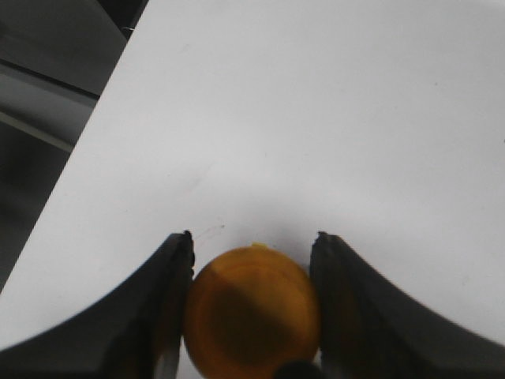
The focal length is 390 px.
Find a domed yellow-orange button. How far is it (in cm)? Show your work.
Pixel: (251, 317)
Edge pixels: (185, 311), (318, 311)
Apparent span = 318 - 185 = 133 px
Physical span ≈ 3.7 cm
Distance = focal length × physical span / apparent span = 390 × 3.7 / 133 = 10.8 cm
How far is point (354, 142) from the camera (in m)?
0.189
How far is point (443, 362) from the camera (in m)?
0.061
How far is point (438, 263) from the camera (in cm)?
17.2
